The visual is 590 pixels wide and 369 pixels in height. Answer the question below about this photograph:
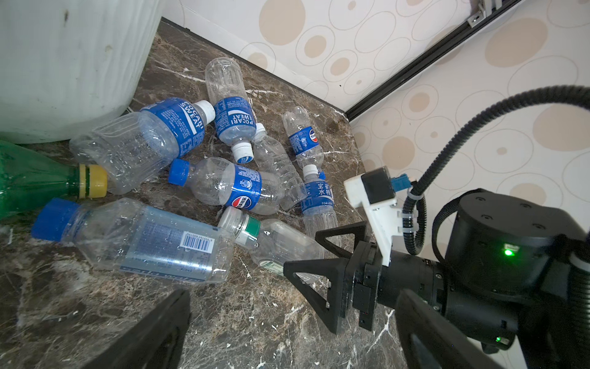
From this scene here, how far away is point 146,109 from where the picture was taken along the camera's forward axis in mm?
232

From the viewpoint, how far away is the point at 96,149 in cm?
18.5

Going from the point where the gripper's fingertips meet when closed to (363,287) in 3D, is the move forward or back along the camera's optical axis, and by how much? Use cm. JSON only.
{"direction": "forward", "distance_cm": 10.0}

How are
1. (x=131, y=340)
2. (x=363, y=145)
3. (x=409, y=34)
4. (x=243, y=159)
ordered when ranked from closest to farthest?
1. (x=131, y=340)
2. (x=243, y=159)
3. (x=409, y=34)
4. (x=363, y=145)

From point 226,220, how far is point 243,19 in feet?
1.328

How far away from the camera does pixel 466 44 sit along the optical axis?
0.570m

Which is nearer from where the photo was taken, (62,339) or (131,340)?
(131,340)

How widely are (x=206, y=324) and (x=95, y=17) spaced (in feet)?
0.916

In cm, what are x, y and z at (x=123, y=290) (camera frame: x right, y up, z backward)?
(-17.0, -10.0, -20.7)

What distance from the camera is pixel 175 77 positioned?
33.4 centimetres

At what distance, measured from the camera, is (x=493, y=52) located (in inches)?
20.89

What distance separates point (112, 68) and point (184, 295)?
0.640 feet

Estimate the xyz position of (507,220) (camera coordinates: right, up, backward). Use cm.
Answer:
(15.4, -2.4, -14.7)

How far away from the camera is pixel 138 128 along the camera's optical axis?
0.698ft

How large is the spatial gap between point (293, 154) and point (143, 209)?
321 millimetres

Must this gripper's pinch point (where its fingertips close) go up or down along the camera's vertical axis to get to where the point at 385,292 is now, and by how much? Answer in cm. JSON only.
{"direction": "down", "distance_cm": 5.0}

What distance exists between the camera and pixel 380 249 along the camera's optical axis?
8.28 inches

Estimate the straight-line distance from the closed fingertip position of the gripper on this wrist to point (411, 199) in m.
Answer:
0.147

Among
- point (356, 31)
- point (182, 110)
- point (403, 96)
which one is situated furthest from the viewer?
point (403, 96)

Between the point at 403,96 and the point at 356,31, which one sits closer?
the point at 356,31

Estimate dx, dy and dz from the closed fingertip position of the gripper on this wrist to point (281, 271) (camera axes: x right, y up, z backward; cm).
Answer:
(-1.6, -6.6, -20.4)

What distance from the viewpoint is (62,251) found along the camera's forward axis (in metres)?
0.189

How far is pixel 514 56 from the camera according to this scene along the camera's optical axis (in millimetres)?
504

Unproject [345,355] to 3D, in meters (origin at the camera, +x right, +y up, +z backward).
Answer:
(0.094, -0.282, -0.365)

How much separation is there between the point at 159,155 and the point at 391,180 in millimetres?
248

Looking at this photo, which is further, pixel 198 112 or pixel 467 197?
pixel 198 112

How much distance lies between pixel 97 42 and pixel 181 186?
0.166 metres
